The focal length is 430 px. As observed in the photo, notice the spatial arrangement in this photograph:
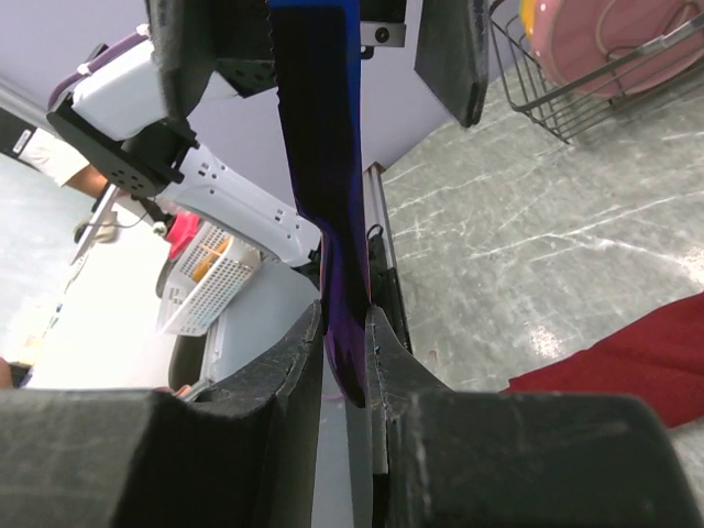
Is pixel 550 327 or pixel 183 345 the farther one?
pixel 183 345

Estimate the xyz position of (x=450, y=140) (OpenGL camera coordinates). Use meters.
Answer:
(0.152, 0.205, -0.729)

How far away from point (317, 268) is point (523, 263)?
26.8cm

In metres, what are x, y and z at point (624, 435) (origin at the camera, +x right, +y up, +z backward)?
(0.020, -0.013, -0.032)

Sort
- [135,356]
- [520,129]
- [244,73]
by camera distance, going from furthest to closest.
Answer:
1. [135,356]
2. [520,129]
3. [244,73]

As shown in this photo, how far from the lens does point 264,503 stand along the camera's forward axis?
0.065m

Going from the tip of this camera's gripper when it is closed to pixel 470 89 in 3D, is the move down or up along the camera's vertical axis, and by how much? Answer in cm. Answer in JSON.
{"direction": "up", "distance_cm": 6.5}

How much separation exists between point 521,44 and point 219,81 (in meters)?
0.588

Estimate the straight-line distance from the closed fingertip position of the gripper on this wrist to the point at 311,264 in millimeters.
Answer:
453

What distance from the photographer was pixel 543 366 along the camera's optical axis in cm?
41.3

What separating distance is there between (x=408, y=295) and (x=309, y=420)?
0.541m

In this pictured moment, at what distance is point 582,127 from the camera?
54.1cm

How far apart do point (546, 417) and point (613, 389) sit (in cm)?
39.5

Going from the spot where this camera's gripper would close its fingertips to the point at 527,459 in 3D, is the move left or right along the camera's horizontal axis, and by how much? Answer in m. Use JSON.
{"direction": "right", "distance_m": 0.017}

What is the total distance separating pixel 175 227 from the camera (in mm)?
1411

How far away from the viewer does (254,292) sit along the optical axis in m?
0.998

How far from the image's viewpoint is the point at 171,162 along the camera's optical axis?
1.533 ft

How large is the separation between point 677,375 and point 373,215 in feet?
1.759

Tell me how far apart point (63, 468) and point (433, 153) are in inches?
29.88

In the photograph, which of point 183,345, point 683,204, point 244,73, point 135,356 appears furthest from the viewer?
point 135,356

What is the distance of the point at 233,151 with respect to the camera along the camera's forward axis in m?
0.823

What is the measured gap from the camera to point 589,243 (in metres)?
0.462

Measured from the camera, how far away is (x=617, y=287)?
16.48 inches

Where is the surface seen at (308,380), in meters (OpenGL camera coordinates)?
(-0.011, -0.026, -0.094)

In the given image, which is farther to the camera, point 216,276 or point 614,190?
point 216,276

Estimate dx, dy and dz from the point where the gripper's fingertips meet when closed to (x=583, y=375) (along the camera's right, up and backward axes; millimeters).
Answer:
(204, -83, -233)
